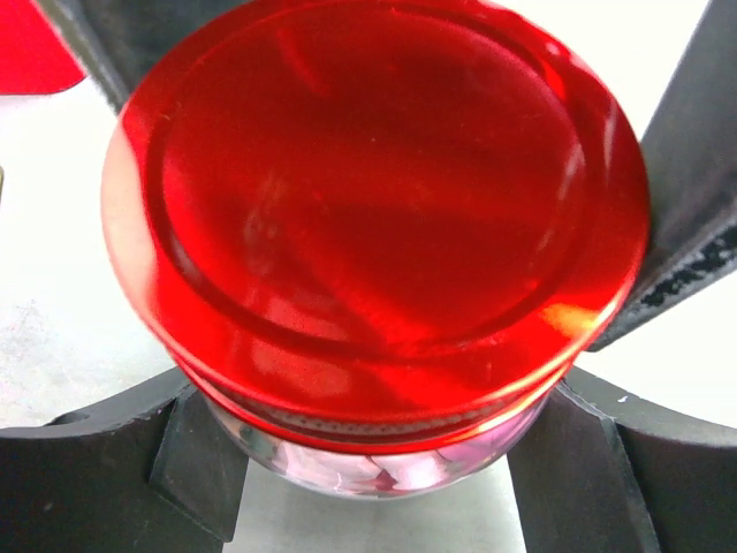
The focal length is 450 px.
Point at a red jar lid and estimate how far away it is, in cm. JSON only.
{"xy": [377, 212], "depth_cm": 5.5}
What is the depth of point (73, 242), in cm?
19.9
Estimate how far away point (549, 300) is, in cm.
5.1
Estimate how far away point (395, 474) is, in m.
0.078
